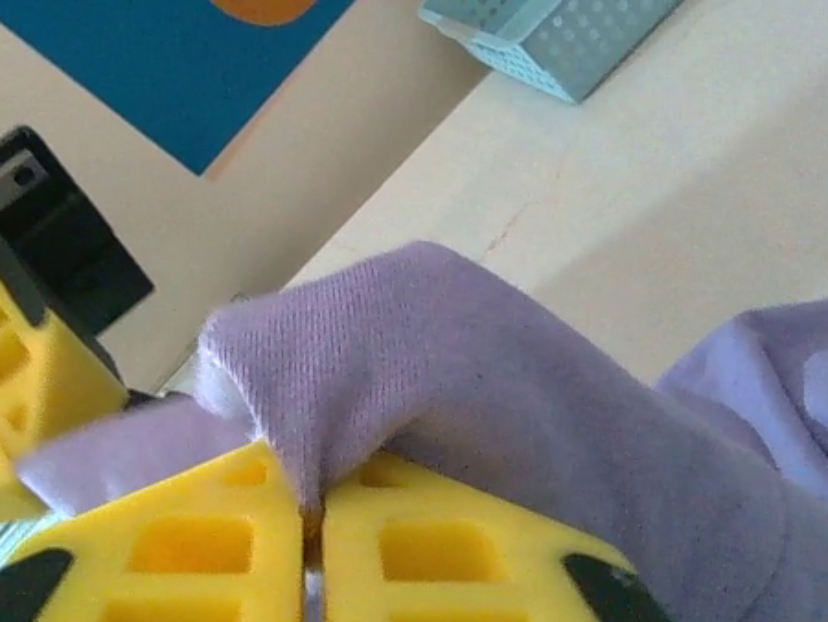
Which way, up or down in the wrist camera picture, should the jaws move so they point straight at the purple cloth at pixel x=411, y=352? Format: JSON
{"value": "up"}
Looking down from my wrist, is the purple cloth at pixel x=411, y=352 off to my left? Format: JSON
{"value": false}
